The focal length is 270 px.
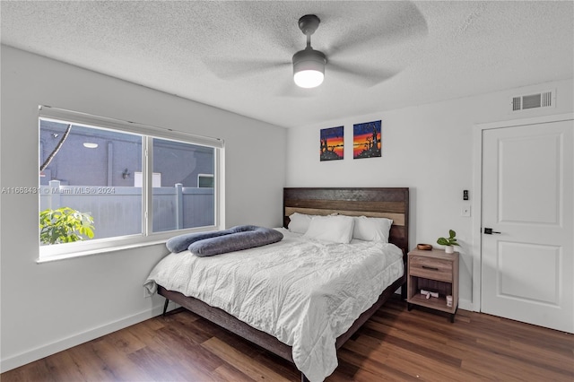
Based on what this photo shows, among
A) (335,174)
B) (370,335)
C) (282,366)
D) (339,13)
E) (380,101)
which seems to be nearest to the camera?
(339,13)

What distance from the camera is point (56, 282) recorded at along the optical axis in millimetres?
2197

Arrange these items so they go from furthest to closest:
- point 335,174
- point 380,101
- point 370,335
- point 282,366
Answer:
point 335,174
point 380,101
point 370,335
point 282,366

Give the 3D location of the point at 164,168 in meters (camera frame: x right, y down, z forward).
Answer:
(-1.40, -0.26, 3.08)

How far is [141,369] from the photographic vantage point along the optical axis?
1986mm

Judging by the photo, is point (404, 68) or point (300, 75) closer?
point (300, 75)

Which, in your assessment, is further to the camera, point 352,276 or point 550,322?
point 550,322

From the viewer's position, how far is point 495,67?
2.29 meters

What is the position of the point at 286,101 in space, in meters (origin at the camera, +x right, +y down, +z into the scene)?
(-0.01, -1.05, 3.19)

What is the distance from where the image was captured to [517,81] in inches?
101

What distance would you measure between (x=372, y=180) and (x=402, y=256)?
41.3 inches

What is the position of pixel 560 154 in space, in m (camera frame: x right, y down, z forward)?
(2.60, -0.35, 2.57)

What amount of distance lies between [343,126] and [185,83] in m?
2.21

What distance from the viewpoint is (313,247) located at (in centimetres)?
300

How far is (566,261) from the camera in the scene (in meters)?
2.55

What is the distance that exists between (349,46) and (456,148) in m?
1.95

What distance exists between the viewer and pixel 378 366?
2.02 meters

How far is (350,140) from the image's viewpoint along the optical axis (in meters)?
3.87

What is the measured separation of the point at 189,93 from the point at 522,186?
3.60m

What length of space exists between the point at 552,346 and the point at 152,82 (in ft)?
14.1

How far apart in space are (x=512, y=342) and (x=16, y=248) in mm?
4111

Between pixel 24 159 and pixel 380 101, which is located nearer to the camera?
pixel 24 159

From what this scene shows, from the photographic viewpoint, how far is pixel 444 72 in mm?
2391
